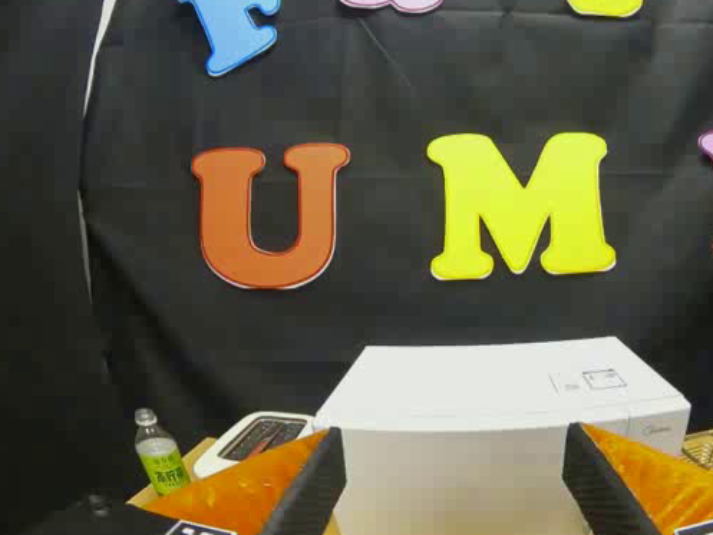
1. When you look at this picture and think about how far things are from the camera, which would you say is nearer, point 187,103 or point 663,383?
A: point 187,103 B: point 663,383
B
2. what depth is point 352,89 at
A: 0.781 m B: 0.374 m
A
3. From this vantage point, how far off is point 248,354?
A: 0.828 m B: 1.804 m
A
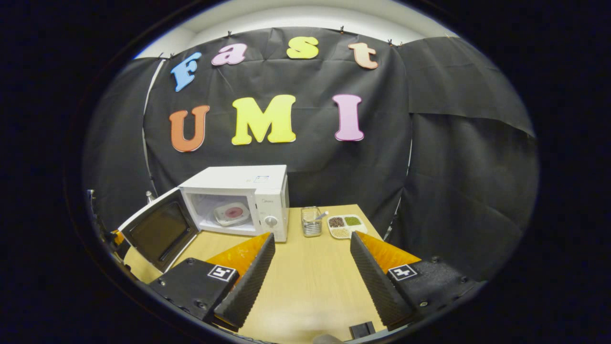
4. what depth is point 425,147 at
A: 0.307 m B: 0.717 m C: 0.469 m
B
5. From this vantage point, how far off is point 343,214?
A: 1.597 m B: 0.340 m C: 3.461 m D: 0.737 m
D
